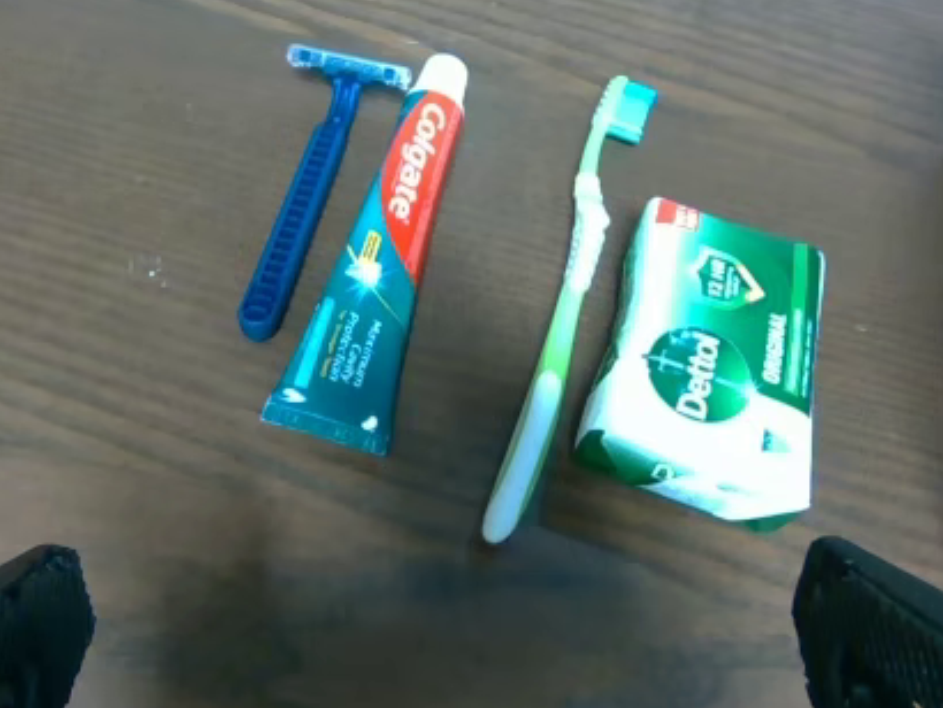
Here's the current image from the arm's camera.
In this photo, of the toothpaste tube at column 334, row 398 and the blue razor, the one closer to the camera is the toothpaste tube.
Width-wise, the green soap pack comes in at 5.2 centimetres.
Between the green soap pack and the toothbrush at column 626, row 104, the one lying at greater depth is the toothbrush.
